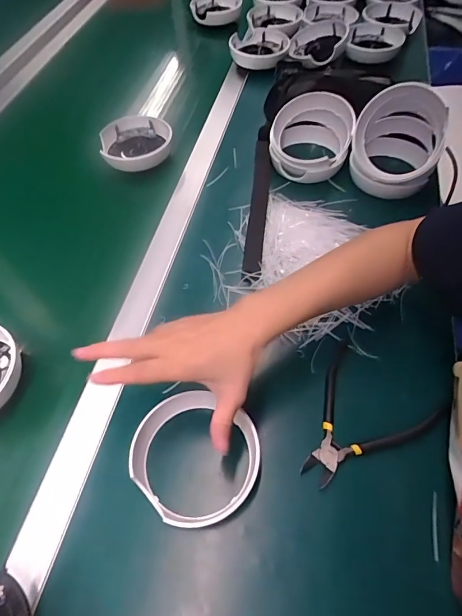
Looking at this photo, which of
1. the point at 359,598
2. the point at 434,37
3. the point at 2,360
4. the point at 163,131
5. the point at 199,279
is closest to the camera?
the point at 359,598

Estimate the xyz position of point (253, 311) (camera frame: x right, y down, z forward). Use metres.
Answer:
(0.019, 0.003, 0.344)

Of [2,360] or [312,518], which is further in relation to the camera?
[2,360]

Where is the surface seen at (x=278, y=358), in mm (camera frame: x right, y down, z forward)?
(54, 57, 445)

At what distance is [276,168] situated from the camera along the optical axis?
61.5cm

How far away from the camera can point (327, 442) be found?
14.96 inches

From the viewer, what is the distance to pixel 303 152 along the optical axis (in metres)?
0.667

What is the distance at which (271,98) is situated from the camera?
0.625 meters

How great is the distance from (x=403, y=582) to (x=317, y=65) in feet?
2.611

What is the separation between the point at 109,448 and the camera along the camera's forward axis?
14.69 inches

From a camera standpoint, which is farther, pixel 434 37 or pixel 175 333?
pixel 434 37

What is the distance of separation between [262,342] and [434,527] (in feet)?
0.727

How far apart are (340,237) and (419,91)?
0.205 meters

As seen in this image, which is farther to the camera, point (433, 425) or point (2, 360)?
point (2, 360)

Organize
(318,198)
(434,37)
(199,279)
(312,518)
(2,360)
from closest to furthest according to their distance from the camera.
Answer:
(312,518)
(2,360)
(199,279)
(318,198)
(434,37)

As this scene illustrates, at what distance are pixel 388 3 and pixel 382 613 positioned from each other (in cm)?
106.2

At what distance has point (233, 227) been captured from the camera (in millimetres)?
559

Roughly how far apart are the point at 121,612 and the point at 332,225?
0.481 m

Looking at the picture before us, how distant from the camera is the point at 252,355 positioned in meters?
0.338

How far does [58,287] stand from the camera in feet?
3.334

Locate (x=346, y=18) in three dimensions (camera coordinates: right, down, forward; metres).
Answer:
(0.239, -0.599, 0.817)

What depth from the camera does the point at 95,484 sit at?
357mm

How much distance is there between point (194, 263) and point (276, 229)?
0.394 ft
